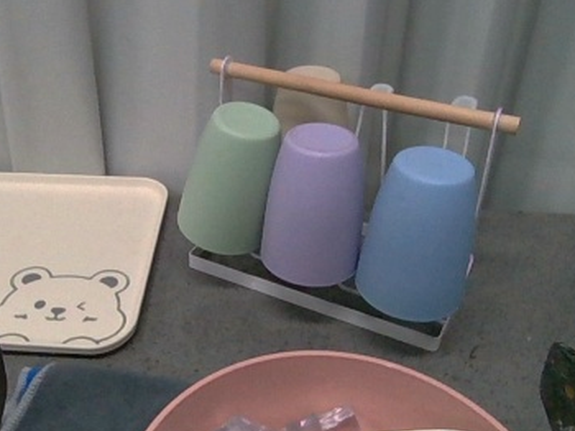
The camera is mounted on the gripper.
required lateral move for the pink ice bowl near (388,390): right
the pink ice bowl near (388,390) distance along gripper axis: 187 mm
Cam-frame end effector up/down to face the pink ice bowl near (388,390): down
